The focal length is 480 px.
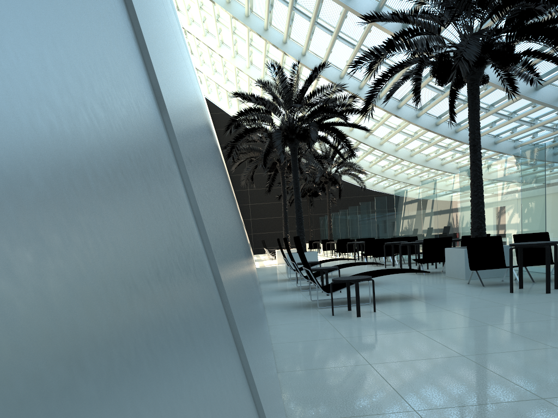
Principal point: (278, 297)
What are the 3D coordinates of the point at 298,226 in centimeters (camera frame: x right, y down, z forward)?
(64, -233, 1568)

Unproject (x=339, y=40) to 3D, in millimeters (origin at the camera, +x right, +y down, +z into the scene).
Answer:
(2294, -9725, 17935)

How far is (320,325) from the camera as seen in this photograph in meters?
6.02

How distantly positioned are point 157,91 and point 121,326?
3.64 ft

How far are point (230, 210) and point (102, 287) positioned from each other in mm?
5094

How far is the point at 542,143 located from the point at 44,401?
11.2 metres

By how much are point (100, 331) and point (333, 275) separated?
1327cm

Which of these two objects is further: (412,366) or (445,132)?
(445,132)

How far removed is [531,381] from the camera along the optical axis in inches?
132

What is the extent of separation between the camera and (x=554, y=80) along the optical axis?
14.5 m

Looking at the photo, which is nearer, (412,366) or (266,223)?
(412,366)

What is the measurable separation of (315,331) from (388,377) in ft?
6.79

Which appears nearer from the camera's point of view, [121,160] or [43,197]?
[43,197]

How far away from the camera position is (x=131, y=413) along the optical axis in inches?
15.5

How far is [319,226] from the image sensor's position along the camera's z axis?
40.3 metres

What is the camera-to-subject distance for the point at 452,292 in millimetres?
8189

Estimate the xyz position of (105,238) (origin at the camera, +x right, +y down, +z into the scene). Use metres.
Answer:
(-0.17, -0.06, 0.47)

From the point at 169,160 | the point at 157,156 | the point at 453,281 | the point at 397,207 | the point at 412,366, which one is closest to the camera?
the point at 157,156

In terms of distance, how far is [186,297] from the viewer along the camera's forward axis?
2.72ft

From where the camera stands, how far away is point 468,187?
1244 cm

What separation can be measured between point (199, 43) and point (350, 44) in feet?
48.4

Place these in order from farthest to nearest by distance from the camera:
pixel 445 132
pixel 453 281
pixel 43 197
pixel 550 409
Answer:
pixel 445 132 > pixel 453 281 > pixel 550 409 > pixel 43 197

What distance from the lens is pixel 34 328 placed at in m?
0.28
